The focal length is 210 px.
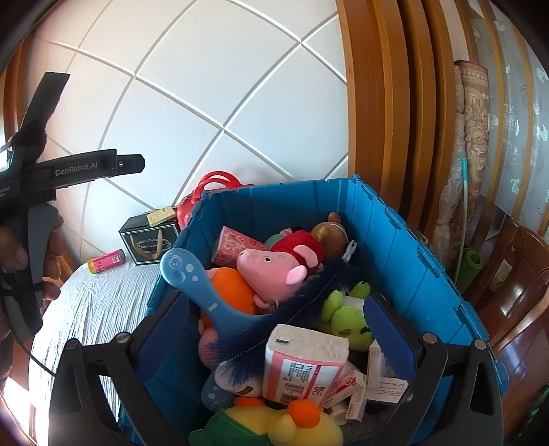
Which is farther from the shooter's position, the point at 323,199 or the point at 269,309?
the point at 323,199

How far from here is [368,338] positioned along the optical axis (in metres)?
0.268

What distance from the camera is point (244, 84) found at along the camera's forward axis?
58.0cm

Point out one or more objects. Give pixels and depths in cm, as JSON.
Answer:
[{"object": "tissue pack", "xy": [305, 364], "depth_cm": 18.8}]

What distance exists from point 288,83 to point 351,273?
0.636 m

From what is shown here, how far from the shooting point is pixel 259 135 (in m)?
0.691

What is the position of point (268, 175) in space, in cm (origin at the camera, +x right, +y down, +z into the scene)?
(-2.2, -21.6, 77.9)

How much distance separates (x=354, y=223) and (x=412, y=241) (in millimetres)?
242

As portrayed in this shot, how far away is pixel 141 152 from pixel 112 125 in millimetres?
191

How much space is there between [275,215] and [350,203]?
0.207 metres

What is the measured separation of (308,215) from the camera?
0.574m

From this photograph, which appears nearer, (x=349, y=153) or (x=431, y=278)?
(x=431, y=278)

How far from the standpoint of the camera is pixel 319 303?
0.323 m

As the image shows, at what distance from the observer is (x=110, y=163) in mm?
108

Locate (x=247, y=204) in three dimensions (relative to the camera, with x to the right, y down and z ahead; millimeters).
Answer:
(-70, -73, 553)

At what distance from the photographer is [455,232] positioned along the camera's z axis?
852mm

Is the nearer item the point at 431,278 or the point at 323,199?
the point at 431,278

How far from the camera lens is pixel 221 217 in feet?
1.852
